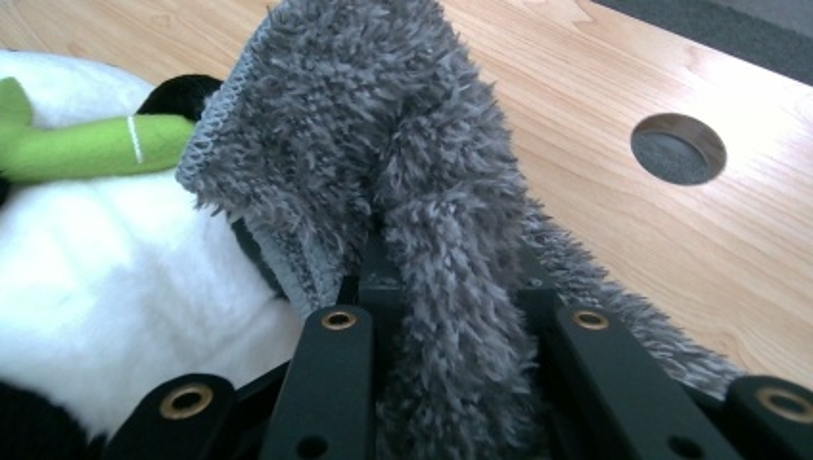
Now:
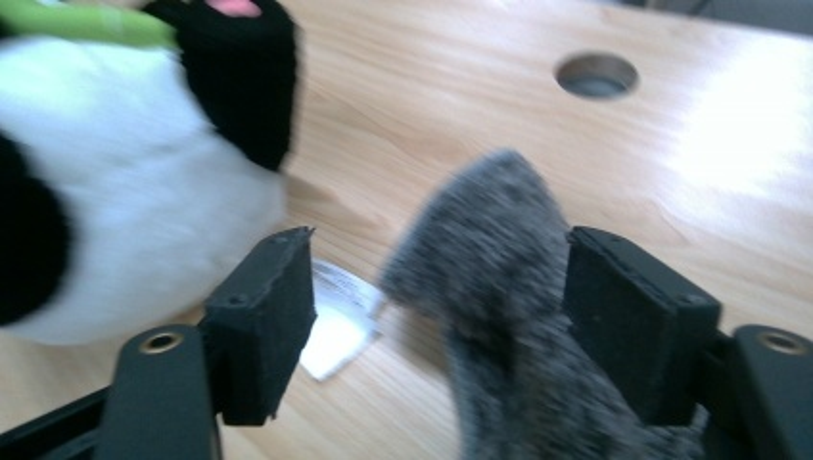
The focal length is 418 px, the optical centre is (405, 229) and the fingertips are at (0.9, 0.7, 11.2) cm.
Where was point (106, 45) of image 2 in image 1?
[123, 178]
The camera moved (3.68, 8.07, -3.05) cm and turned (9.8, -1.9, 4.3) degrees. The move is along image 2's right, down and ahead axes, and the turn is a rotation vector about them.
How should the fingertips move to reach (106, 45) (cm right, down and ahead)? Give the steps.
In image 1: (123, 178)
Lens distortion: small
With the camera's turn undone = (123, 178) rotated by (-9.8, 1.9, -4.3) degrees = (143, 270)
Disparity in y = 270 - 45 = 225 px
Pixels from centre = 270 - 229 = 41 px
Depth = (focal length * move down - pixels from centre * move ahead) / disparity = (418 * 8.07 - 41 * (-3.05)) / 225 = (3373.26 - (-125.05)) / 225 = 3498.31 / 225 = 15.5 cm
Right of the camera ≈ -11.2 cm
Down from the camera ≈ -7.0 cm
From the fingertips = (right, down, depth) - fingertips = (-11.2, -7.0, 15.5) - (0.9, 0.7, 11.2) = (-12.1, -7.7, 4.3) cm
Between the fingers? no
